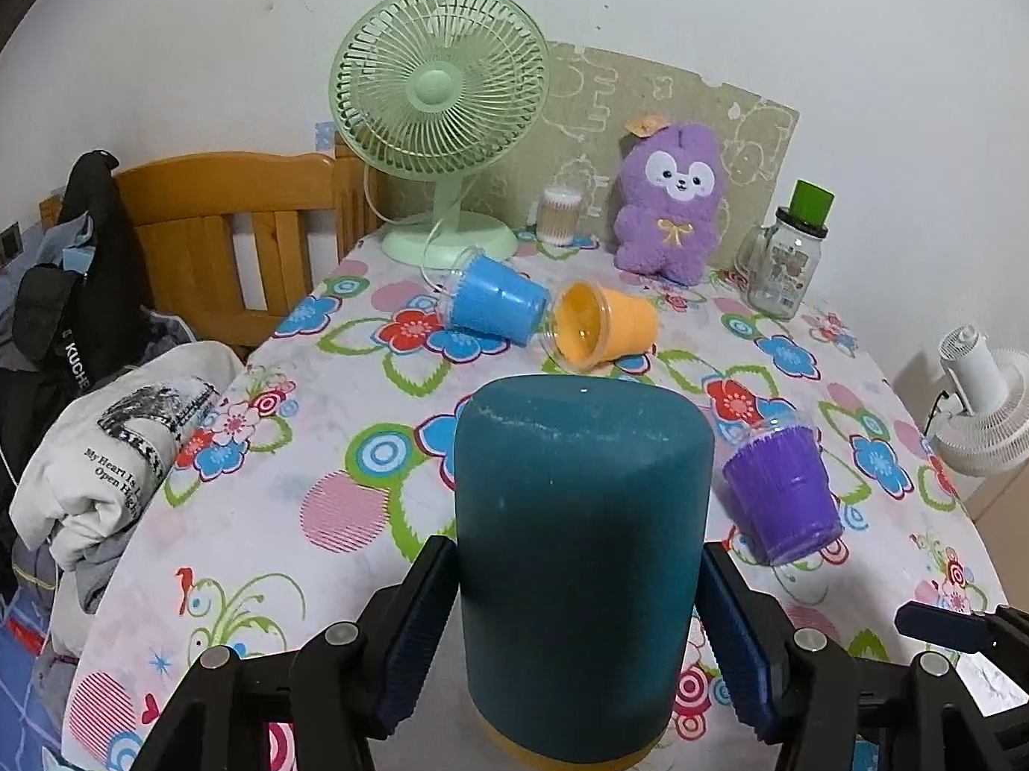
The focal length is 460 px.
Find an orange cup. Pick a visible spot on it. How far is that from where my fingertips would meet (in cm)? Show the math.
Where the fingertips would meet: at (570, 545), depth ≈ 13.1 cm
Orange cup: at (598, 323), depth ≈ 38.5 cm
Ahead = object depth - fingertip depth = 38.5 - 13.1 = 25.4 cm
Right of the fingertips ≈ 2.3 cm
Down from the fingertips ≈ -12.2 cm
Distance = sqrt(ahead^2 + right^2 + down^2) = sqrt(25.4^2 + 2.3^2 + (-12.2)^2) = 28.3 cm
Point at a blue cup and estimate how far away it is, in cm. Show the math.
Pixel: (486, 297)
Opposite edges: (446, 279), (539, 325)
Size in the image = sqrt((539 - 446)^2 + (325 - 279)^2) = 104 px
True size ≈ 8.9 cm
Distance from the camera = focal length * true size / size in the image = 460 * 8.9 / 104 = 39.4 cm
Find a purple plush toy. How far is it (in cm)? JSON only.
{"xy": [672, 179], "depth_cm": 50.5}
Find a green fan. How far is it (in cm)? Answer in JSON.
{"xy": [440, 78], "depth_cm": 31.3}
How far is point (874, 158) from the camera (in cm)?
51.4
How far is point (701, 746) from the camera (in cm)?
18.2
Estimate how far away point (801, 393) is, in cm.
43.6
